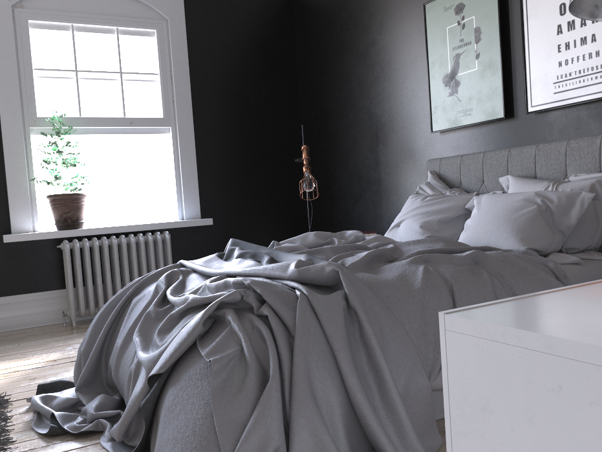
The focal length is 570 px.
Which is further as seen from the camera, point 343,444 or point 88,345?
point 88,345

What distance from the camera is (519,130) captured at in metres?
4.14

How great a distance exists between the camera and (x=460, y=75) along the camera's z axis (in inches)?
178

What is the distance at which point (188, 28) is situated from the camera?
6239 mm

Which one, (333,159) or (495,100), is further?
(333,159)

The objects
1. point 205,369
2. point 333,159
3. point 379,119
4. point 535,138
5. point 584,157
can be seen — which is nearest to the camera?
point 205,369

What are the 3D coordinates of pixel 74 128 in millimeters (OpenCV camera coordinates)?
(-2236, -958, 5626)

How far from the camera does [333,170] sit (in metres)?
6.36

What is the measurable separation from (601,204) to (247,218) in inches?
157

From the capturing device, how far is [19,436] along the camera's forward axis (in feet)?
8.98

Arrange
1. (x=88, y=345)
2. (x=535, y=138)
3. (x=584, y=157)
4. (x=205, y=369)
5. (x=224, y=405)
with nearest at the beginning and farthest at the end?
(x=224, y=405) → (x=205, y=369) → (x=88, y=345) → (x=584, y=157) → (x=535, y=138)

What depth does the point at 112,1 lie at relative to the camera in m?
5.76

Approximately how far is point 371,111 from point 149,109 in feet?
7.53

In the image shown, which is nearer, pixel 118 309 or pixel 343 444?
pixel 343 444

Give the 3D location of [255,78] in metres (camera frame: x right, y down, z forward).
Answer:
(-0.53, -1.70, 6.62)

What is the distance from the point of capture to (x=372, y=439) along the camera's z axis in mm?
1984

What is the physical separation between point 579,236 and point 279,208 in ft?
12.8

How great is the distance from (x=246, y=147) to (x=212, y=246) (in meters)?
1.19

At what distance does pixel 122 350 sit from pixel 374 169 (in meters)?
3.45

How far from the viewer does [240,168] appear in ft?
21.5

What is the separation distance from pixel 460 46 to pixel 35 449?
3943mm

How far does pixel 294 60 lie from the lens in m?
6.87

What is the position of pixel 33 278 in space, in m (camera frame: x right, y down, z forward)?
(-2.58, 0.50, 5.51)
